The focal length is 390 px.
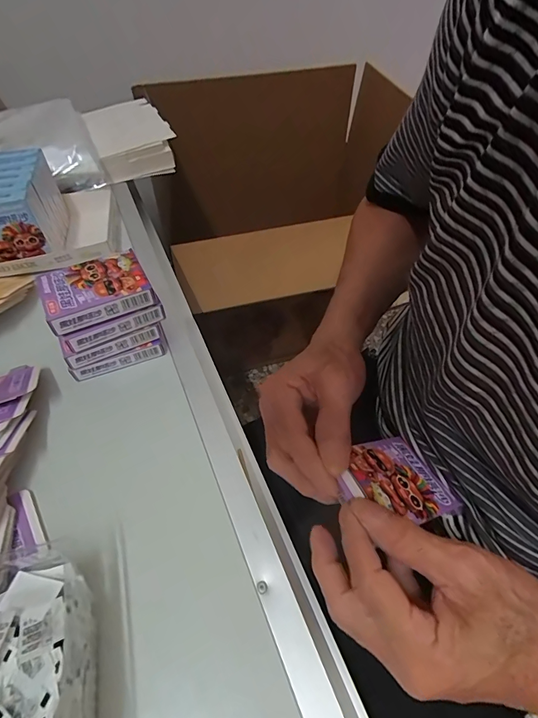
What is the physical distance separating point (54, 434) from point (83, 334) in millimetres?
93

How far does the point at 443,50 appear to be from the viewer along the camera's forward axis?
0.814ft

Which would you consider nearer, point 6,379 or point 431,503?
point 431,503

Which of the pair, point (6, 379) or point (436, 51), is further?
point (6, 379)

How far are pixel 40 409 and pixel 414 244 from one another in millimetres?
391

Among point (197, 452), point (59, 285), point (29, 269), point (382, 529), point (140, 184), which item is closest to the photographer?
point (382, 529)

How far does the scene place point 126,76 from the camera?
29.68 inches

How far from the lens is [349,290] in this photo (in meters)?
0.354

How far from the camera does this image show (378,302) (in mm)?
367

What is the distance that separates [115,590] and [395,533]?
203 millimetres

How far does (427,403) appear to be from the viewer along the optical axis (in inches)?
10.94

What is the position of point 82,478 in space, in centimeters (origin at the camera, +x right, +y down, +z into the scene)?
(-16.7, 10.6, 34.3)

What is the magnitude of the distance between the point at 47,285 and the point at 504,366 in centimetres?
35.7

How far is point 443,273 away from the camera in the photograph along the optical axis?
0.852 ft

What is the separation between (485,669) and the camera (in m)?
0.178

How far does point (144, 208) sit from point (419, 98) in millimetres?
539

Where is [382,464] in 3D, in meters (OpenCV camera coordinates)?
(0.082, 0.076, 0.278)

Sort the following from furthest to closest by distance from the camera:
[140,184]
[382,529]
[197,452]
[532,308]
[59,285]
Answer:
[140,184], [197,452], [59,285], [382,529], [532,308]

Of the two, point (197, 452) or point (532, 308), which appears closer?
point (532, 308)

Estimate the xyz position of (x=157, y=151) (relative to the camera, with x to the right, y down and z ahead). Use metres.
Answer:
(-0.184, -0.340, 0.642)

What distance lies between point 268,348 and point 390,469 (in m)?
0.891

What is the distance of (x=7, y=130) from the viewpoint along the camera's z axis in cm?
62.7

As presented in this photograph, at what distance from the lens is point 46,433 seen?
34.3cm
